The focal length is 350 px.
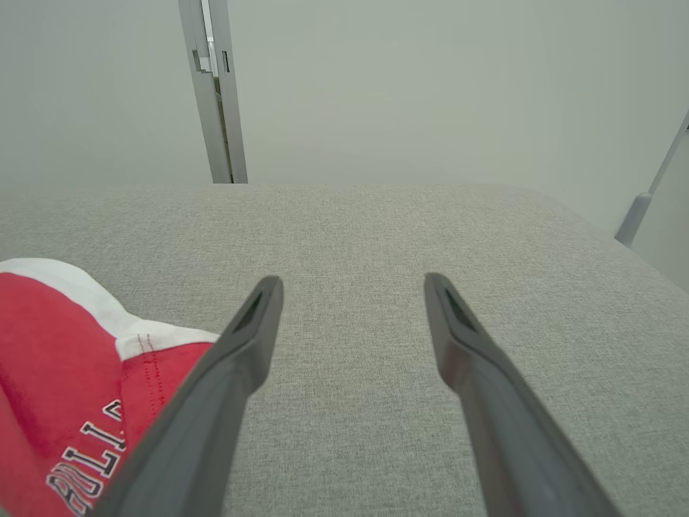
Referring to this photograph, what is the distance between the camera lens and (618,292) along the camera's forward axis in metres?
0.309

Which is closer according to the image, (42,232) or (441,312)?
(441,312)

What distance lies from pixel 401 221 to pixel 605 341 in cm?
20.9

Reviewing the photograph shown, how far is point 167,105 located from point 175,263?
0.528 meters

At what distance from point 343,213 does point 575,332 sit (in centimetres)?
24.2

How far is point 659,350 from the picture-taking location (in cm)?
25.6

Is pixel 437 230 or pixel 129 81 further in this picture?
pixel 129 81

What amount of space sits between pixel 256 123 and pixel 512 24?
1.711 ft

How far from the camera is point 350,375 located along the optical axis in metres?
0.223

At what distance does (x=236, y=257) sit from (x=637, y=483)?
0.306 meters

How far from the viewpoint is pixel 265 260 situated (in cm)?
31.0

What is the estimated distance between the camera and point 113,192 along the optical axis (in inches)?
17.18

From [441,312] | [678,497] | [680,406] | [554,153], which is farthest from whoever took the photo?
[554,153]

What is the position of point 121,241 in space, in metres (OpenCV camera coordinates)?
(-0.207, -0.016, 0.324)

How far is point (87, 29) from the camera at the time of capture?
600 millimetres

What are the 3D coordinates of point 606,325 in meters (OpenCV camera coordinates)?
(0.202, 0.052, 0.273)

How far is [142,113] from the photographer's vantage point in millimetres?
687

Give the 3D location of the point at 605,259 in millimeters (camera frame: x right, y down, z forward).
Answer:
(261, 1, 353)

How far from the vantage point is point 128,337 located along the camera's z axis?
0.673 ft

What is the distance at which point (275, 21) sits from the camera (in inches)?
24.45

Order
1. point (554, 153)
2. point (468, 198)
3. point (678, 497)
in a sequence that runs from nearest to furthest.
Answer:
point (678, 497), point (468, 198), point (554, 153)

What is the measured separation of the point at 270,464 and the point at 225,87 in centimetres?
68.9

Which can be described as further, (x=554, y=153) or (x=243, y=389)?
(x=554, y=153)
